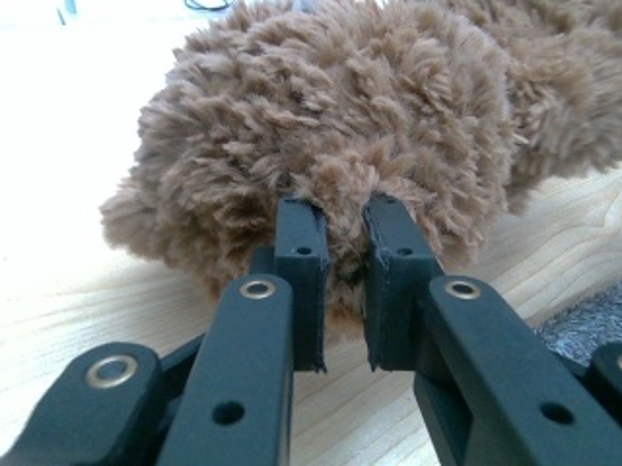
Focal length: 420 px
direct distance the spot at (109, 214)–the bear at (354, 107)	4.1 in
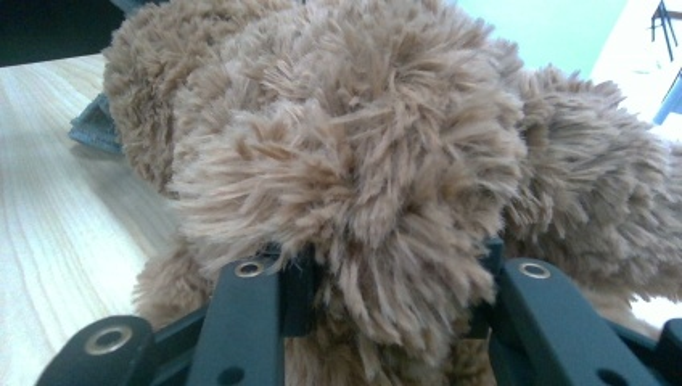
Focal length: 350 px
direct distance the spot at (123, 282)–the spot at (661, 251)	8.2 in
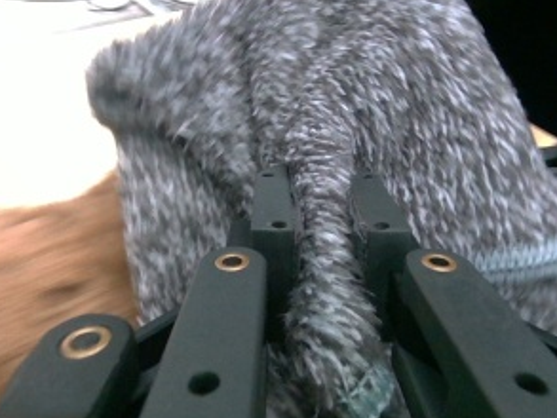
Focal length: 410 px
direct distance the grey knitted garment at (331, 101)–the spot at (394, 230)	2.2 in
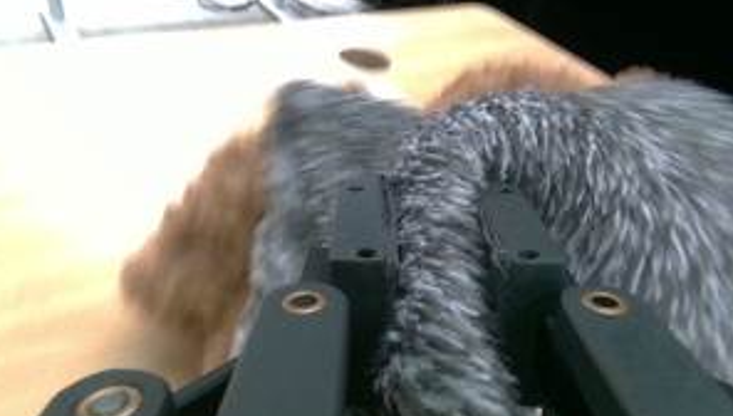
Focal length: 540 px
direct distance the bear at (189, 258)–the spot at (132, 159)	5.9 in
